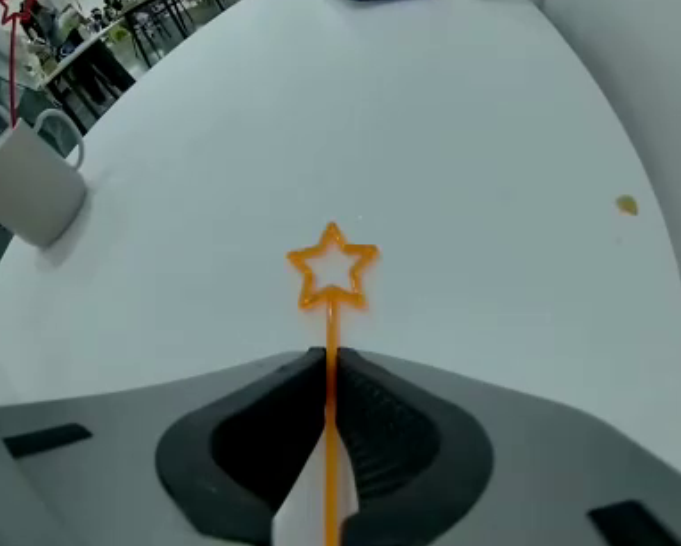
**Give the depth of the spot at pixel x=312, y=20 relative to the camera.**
The camera is separated from the spot at pixel x=312, y=20 by 0.263 meters.

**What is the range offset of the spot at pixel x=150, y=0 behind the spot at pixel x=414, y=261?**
Behind the spot at pixel x=414, y=261, at a greater camera distance, sits the spot at pixel x=150, y=0, by 1.357 meters.

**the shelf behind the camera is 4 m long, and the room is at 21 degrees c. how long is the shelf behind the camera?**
4 m

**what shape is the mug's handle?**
it's a curved loop.

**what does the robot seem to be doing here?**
it seems to be picking up or placing a star-topped stick, maybe to go with the one in the mug.

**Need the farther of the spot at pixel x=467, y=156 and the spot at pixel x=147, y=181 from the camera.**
Between the spot at pixel x=147, y=181 and the spot at pixel x=467, y=156, the one that lies farther from the camera is the spot at pixel x=147, y=181.

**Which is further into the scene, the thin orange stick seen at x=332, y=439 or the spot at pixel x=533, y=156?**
As for the thin orange stick seen at x=332, y=439 and the spot at pixel x=533, y=156, the farther away is the spot at pixel x=533, y=156.

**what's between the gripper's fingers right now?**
an orange stick with a star on the end

